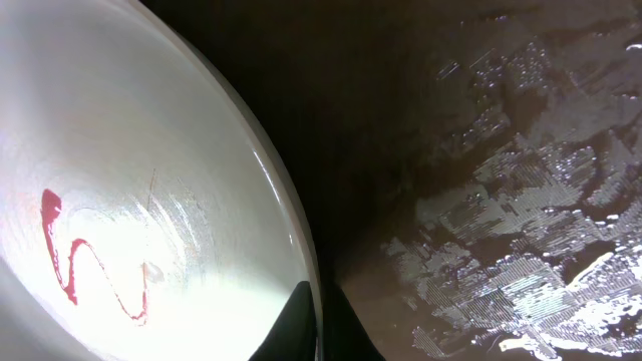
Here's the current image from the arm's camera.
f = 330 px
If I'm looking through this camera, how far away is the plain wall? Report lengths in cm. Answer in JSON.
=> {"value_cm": null}
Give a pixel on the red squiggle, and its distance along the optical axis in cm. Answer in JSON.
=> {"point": [75, 247], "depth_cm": 13.7}
